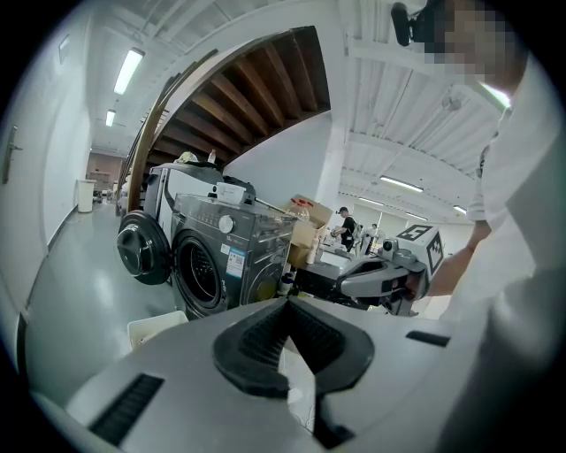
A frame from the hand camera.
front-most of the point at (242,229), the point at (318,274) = the point at (242,229)
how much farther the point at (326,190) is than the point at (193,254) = 1.850 m
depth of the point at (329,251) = 1.438 m
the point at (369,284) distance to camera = 0.157 m
